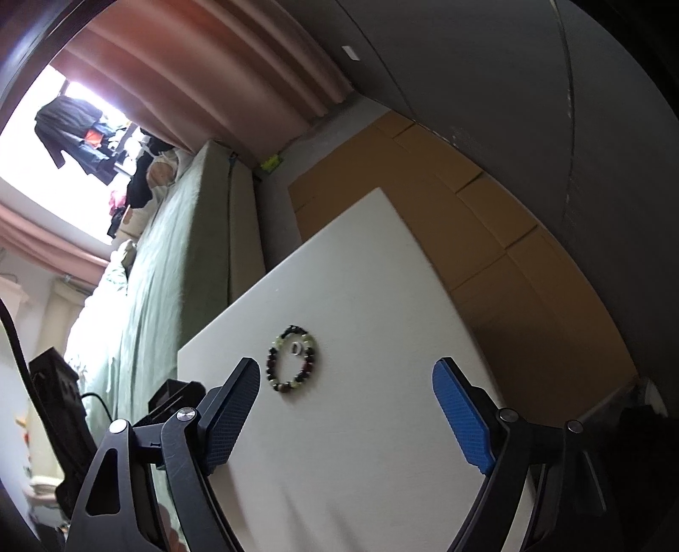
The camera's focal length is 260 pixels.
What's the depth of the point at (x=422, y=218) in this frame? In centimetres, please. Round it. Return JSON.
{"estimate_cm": 72}

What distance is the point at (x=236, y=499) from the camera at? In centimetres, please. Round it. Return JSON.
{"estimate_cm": 21}

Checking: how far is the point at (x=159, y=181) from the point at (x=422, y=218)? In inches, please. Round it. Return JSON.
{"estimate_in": 62}

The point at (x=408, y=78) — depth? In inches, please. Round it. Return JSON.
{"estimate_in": 24}

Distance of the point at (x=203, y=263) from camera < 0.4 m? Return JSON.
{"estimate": false}

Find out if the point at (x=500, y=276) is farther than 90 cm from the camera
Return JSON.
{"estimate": false}

